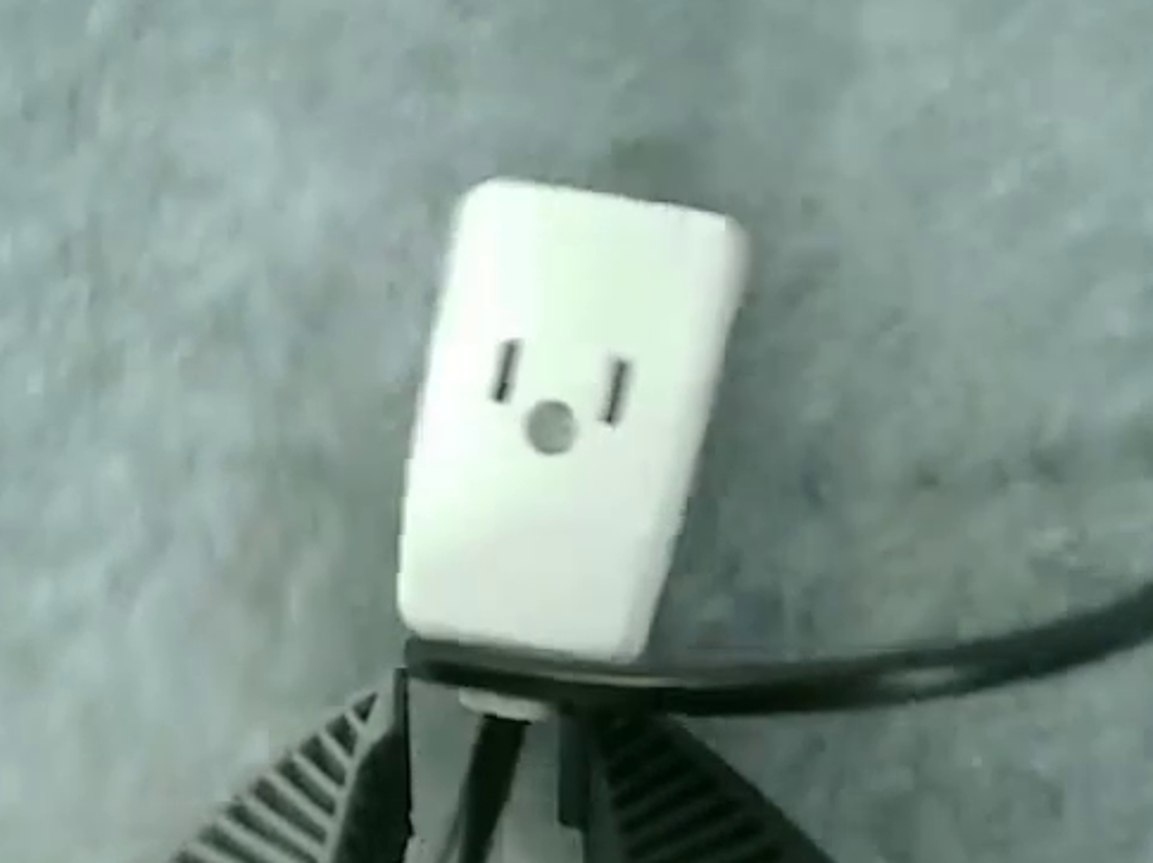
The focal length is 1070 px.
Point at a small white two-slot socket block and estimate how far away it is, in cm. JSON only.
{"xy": [586, 319], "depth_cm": 10.1}
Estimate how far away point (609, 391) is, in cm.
10.1
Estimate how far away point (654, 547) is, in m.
0.102
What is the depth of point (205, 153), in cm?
14.4
